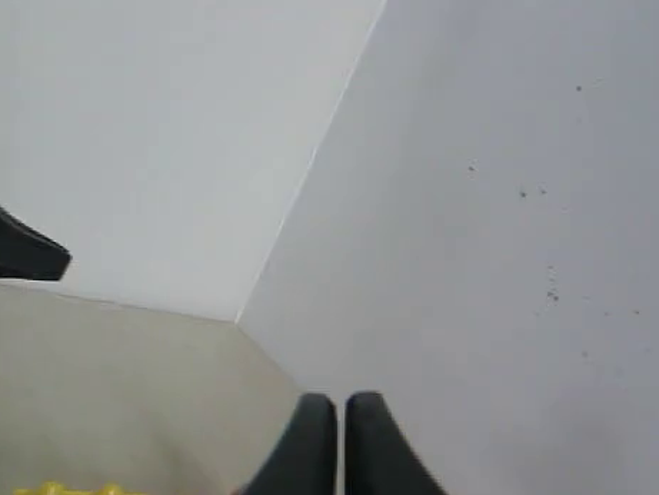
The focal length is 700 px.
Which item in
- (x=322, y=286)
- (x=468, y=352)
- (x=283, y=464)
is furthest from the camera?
(x=322, y=286)

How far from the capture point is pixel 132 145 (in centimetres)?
97.6

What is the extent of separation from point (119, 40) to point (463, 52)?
0.455m

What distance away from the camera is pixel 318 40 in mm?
1070

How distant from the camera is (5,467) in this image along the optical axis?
62.4 cm

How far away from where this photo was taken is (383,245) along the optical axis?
1008 millimetres

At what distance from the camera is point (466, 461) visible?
0.828 metres

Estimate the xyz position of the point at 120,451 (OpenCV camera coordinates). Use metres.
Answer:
(-0.212, 0.207, 0.726)

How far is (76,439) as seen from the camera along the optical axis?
0.710 meters

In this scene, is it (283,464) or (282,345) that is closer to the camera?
(283,464)

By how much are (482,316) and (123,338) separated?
1.611ft

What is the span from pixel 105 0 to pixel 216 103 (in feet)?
0.672

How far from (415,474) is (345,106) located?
107.8cm

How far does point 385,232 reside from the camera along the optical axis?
1.011 m

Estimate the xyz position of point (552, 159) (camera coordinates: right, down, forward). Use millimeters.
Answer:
(265, -104, 832)

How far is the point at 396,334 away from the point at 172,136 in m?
0.418

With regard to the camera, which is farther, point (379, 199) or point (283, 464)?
point (379, 199)

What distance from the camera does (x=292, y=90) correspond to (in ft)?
3.555

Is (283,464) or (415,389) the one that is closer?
(283,464)

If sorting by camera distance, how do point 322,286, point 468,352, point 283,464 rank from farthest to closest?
point 322,286, point 468,352, point 283,464

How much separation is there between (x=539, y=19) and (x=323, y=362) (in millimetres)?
556

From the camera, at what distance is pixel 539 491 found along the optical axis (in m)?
0.752

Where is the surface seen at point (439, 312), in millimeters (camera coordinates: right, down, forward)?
(143, 85, 909)
